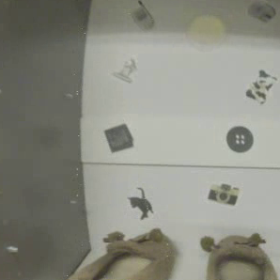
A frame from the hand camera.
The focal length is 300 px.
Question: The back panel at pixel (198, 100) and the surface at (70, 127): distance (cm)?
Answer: around 18 cm

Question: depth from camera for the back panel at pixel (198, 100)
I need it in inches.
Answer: around 16 in

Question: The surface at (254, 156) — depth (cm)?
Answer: around 40 cm

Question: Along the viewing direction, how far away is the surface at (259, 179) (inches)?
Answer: around 16 in

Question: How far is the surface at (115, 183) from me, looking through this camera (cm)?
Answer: around 45 cm

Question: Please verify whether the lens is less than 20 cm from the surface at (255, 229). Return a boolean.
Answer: false

